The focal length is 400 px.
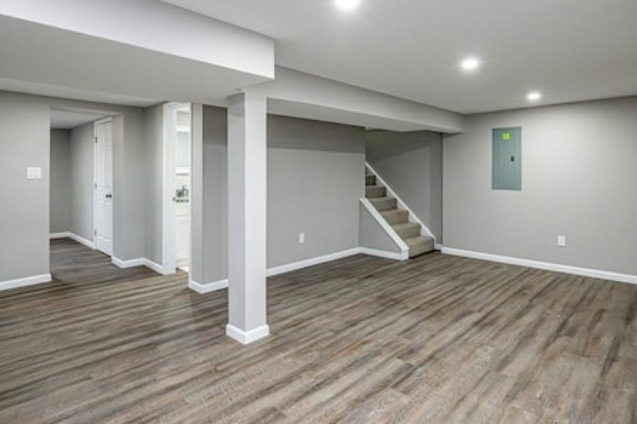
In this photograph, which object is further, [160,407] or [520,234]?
[520,234]

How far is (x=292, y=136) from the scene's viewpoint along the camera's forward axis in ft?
17.8

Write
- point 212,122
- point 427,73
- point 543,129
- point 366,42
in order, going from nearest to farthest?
1. point 366,42
2. point 427,73
3. point 212,122
4. point 543,129

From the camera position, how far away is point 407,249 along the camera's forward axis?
6.16 m

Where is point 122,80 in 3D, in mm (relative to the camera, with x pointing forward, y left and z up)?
(2646, 1344, 902)

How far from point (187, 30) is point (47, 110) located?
3509 mm

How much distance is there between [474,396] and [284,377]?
118 cm

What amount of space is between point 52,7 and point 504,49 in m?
2.94

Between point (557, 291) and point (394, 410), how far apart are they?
3.21 m

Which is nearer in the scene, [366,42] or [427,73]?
[366,42]

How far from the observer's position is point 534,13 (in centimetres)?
234

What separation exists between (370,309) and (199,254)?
196 centimetres

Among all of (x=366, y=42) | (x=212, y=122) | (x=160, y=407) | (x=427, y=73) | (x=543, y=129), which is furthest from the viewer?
(x=543, y=129)

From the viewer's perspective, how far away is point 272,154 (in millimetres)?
5171

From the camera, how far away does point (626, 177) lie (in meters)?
5.00

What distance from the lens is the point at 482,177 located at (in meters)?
6.21

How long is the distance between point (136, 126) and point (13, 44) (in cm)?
374

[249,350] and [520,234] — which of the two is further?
[520,234]

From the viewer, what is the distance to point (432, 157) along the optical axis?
22.4 feet

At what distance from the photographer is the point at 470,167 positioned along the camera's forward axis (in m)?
6.31

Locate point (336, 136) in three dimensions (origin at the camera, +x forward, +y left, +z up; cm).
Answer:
(607, -27, 117)

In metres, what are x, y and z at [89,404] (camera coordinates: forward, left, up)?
(2.39, 1.33, -1.11)

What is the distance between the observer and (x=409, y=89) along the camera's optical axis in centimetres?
437
